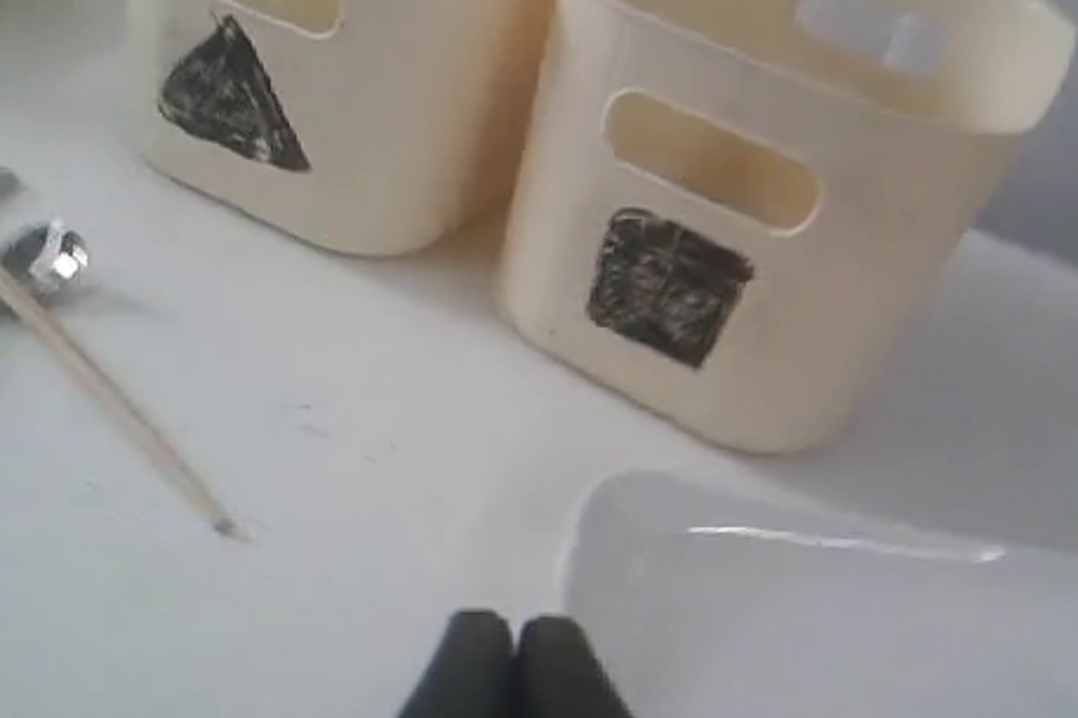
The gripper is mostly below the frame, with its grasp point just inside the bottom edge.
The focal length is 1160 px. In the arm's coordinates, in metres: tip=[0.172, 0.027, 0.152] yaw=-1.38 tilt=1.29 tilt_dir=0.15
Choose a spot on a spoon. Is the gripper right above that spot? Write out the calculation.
Spoon: at (52, 257)
Going straight down, the gripper lands: below the picture
Error right in the picture ≈ -0.146 m
Error up in the picture ≈ 0.293 m
Picture right, in the arm's axes = (cos(yaw), sin(yaw)) = (cos(-1.38), sin(-1.38)) = (0.190, -0.982)
Picture up, in the arm's axes = (-sin(yaw), cos(yaw)) = (0.982, 0.190)
Move = error right · picture right + error up · picture up = -0.146 · (0.190, -0.982) + 0.293 · (0.982, 0.190) = (0.260, 0.199) m
Target = tip + move = (0.172, 0.027) + (0.260, 0.199) = (0.432, 0.226) m
Distance to move = √(0.260² + 0.199²) = 0.327 m
Lined up (within 0.02 m)? 0.327 ≥ 0.02, so no
